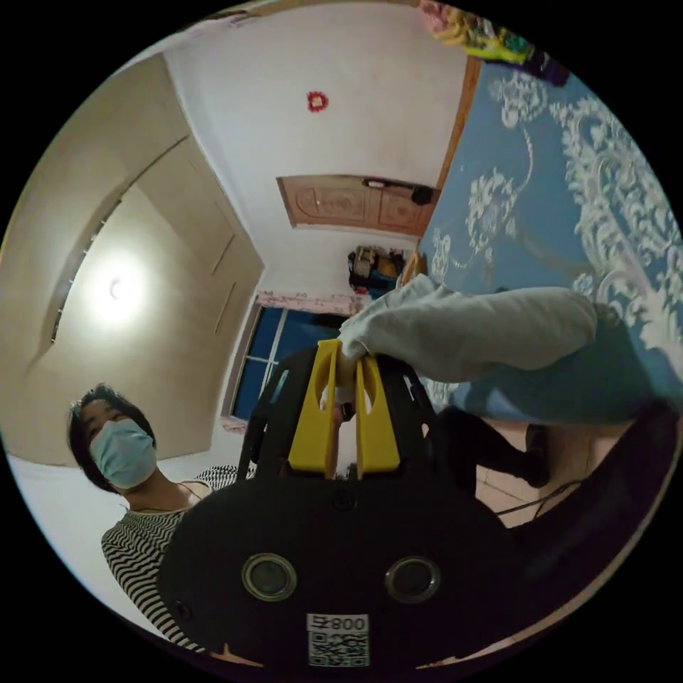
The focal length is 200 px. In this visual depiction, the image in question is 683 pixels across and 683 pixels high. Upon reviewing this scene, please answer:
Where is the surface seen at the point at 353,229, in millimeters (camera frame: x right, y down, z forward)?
(151, -2459, 3705)

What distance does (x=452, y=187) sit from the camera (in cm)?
79.7

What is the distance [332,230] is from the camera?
3754mm

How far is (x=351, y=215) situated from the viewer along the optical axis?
3.405 m

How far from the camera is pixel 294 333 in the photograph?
4945 millimetres

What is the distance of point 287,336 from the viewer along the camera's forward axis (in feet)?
16.209

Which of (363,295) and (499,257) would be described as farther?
(363,295)

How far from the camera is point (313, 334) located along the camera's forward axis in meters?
4.908

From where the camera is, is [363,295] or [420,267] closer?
[420,267]

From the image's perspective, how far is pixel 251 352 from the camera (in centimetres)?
490.2

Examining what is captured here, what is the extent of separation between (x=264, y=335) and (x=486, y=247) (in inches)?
202.79

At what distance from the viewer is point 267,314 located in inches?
201.32

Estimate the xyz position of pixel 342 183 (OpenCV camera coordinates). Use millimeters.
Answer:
(-55, -2795, 2723)

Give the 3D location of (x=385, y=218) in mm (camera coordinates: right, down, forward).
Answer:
(771, -2504, 3343)

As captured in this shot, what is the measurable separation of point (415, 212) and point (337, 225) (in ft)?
5.200

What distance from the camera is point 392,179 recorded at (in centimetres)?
246.6

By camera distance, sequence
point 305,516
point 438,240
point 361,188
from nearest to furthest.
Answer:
point 305,516, point 438,240, point 361,188

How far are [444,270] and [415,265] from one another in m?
0.412

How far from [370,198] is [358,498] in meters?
3.989

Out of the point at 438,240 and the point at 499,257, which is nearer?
the point at 499,257

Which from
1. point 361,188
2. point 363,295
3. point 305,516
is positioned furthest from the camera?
point 363,295

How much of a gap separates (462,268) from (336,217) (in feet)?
11.852

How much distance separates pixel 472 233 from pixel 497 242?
220 mm
